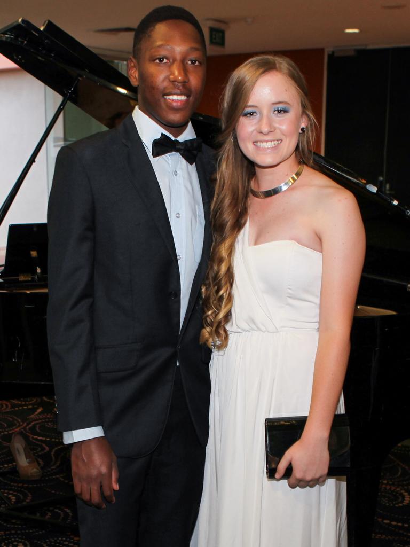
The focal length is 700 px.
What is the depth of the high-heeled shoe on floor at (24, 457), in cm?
364.5
